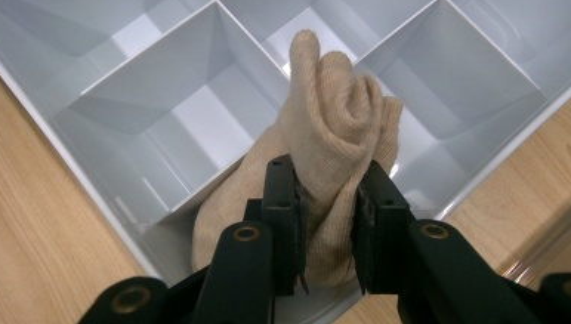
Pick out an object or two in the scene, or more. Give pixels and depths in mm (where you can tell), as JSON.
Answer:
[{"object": "organizer tray", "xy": [172, 120], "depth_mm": 186}, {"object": "sock", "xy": [335, 136]}]

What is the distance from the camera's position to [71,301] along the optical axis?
0.172 meters

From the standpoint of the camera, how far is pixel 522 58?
189 millimetres

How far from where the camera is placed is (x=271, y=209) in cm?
7.0

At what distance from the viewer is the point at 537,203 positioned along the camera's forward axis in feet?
0.591

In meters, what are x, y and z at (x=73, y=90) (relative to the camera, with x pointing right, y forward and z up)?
(-0.101, 0.154, 0.034)

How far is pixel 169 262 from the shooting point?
0.356 ft

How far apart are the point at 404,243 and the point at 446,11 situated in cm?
12.4

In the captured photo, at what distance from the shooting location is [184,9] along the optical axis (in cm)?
19.7

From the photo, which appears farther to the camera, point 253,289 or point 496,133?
point 496,133

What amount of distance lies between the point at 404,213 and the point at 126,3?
193 mm

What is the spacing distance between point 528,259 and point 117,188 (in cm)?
20.7

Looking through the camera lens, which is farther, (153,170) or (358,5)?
(358,5)

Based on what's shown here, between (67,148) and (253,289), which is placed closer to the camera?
(253,289)

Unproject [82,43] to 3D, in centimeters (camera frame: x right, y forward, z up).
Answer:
(-11.6, 18.4, 6.8)

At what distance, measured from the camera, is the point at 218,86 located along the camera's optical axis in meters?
0.189

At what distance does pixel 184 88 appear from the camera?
17.7 centimetres

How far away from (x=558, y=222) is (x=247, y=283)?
20.3cm
